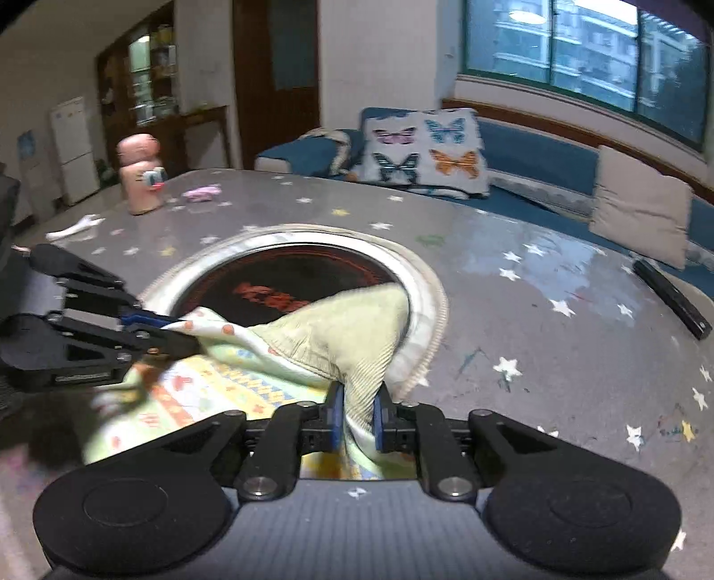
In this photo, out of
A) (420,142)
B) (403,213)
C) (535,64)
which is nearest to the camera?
(403,213)

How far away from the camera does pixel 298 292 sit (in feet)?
1.046

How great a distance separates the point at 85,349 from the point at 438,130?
65.53 inches

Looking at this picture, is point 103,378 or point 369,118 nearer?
point 103,378

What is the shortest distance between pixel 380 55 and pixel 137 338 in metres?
2.108

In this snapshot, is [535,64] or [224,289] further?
[535,64]

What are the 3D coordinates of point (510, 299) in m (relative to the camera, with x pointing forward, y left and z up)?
(0.304, -0.151, 0.010)

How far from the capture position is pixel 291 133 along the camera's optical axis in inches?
94.86

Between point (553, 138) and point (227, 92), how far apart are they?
95.41 inches

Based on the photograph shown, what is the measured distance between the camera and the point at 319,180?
59.1 centimetres

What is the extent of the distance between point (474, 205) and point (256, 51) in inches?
86.28

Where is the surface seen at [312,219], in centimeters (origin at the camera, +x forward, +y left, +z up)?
(44.7, 6.4, 12.6)

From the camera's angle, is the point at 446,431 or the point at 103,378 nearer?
the point at 446,431

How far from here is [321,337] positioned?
0.570ft

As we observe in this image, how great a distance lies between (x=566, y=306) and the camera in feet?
0.965

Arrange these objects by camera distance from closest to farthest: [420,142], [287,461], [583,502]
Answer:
1. [583,502]
2. [287,461]
3. [420,142]

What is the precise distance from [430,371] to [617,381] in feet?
0.560

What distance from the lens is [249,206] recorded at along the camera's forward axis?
1.615 ft

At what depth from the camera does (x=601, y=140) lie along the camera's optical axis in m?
1.362

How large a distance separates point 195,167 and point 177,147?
30.2 cm

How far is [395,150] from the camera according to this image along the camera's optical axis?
1.453 m

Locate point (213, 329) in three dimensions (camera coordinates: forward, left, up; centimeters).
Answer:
(20.4, 9.5, -1.3)

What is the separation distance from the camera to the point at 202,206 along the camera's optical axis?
20.04 inches
